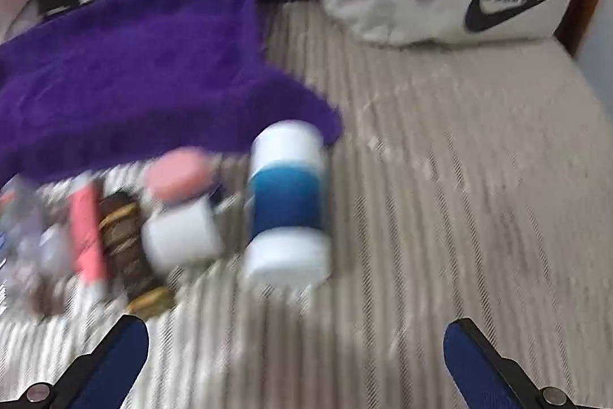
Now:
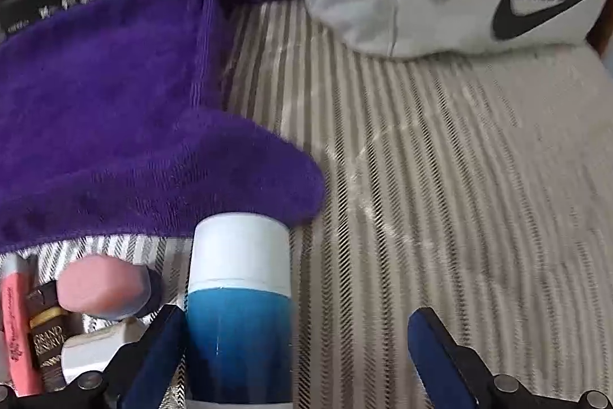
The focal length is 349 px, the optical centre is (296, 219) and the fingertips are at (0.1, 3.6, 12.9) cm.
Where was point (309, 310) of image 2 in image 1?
[334, 198]
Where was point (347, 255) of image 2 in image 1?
[360, 165]
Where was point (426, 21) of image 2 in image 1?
[414, 17]
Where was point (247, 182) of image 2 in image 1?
[293, 113]
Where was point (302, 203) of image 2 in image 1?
[327, 131]
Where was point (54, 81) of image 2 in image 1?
[107, 51]
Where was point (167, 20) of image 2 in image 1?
[209, 9]
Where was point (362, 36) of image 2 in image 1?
[365, 27]
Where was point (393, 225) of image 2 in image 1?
[391, 150]
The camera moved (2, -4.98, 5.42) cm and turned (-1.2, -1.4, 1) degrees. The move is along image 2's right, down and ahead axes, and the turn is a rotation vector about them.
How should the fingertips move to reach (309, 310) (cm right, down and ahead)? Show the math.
Same point in image 1: (334, 198)
Lens distortion: small
Without the rotation = (334, 198) rotated by (1.2, 1.4, -1) degrees = (342, 190)
Parallax in y = 190 - 310 = -120 px
Pixels from centre = 190 - 219 = -29 px
Depth = (focal length * move down - pixels from centre * move ahead) / parallax = (349 * (-4.98) - (-29) * 5.42) / (-120) = (-1738.02 - (-157.18)) / (-120) = -1580.84 / (-120) = 13.2 cm
Right of the camera = (x - centre x) * depth / focal length = (309 - 296) * 13.2 / 349 = 0.5 cm
Down from the camera = (y - centre y) * depth / focal length = (310 - 219) * 13.2 / 349 = 3.4 cm
From the fingertips = (right, down, depth) - fingertips = (0.5, 3.4, 13.2) - (0.1, 3.6, 12.9) = (0.4, -0.2, 0.3) cm
Between the fingers? yes
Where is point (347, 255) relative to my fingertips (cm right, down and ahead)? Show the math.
Same point in image 1: (360, 165)
Lens distortion: small
Without the rotation = (360, 165) rotated by (1.2, 1.4, -1) degrees = (368, 156)
Parallax in y = 156 - 255 = -99 px
Pixels from centre = 156 - 219 = -63 px
Depth = (focal length * move down - pixels from centre * move ahead) / parallax = (349 * (-4.98) - (-63) * 5.42) / (-99) = (-1738.02 - (-341.46)) / (-99) = -1396.56 / (-99) = 14.1 cm
Right of the camera = (x - centre x) * depth / focal length = (347 - 296) * 14.1 / 349 = 2.1 cm
Down from the camera = (y - centre y) * depth / focal length = (255 - 219) * 14.1 / 349 = 1.5 cm
From the fingertips = (right, down, depth) - fingertips = (2.1, 1.5, 14.1) - (0.1, 3.6, 12.9) = (2.0, -2.1, 1.2) cm
Between the fingers? no
